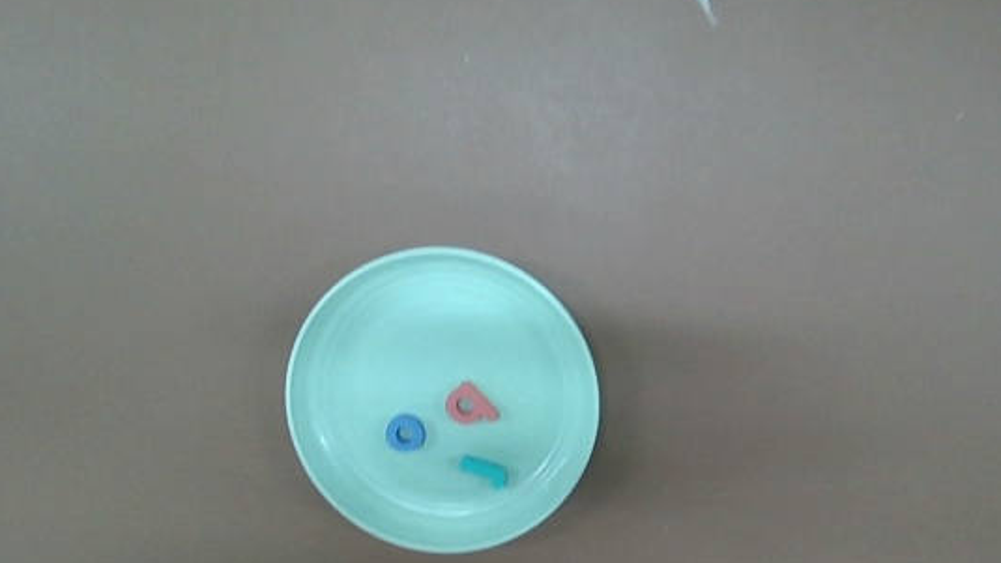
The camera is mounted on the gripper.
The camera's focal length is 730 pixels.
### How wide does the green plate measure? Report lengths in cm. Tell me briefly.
Best guess: 19.8 centimetres.

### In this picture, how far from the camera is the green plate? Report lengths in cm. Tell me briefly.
Maybe 47.0 centimetres.

